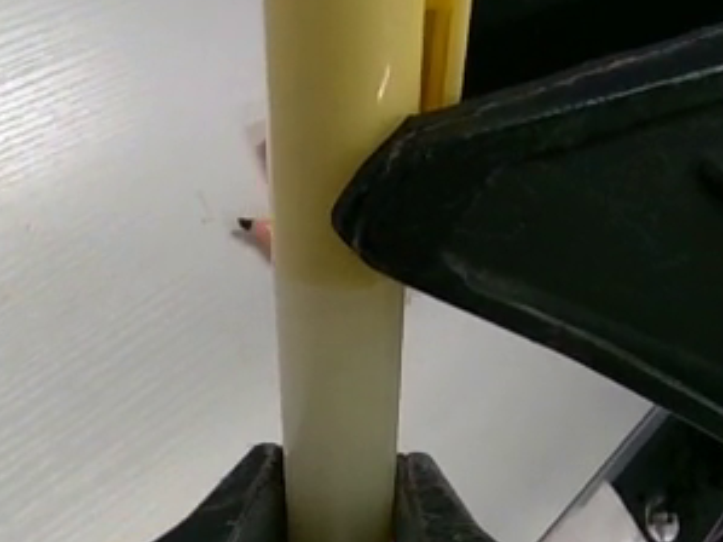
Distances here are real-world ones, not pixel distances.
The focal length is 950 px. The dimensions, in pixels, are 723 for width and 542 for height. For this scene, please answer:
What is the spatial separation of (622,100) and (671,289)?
23 mm

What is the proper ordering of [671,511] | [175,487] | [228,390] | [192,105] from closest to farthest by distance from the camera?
[175,487]
[228,390]
[192,105]
[671,511]

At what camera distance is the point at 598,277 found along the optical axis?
0.098 m

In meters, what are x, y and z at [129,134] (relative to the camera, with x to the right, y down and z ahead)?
(-0.103, -0.060, 0.430)

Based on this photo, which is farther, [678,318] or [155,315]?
[155,315]

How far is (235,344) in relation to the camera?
1.415ft

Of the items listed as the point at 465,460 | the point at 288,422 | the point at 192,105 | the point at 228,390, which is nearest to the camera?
the point at 288,422

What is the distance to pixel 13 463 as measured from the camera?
0.362 m

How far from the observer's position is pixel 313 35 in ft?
0.289

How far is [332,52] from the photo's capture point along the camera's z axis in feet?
0.289

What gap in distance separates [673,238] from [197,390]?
33.7 centimetres

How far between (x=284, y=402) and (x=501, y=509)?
40.1 cm

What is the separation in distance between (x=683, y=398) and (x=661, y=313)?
1.1 cm

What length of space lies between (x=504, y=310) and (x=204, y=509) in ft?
0.140

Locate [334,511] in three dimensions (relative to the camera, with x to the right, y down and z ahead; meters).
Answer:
(-0.003, 0.031, 0.119)

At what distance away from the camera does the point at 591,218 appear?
0.095 m

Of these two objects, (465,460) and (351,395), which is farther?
(465,460)

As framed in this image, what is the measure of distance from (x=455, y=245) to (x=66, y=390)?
32.0 cm

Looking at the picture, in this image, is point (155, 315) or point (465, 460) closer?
point (155, 315)

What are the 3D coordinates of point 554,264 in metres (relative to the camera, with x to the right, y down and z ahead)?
(0.020, 0.000, 0.097)

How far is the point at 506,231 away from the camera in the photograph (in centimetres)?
9.4

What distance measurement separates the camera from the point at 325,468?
0.380ft

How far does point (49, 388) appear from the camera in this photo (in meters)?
0.378
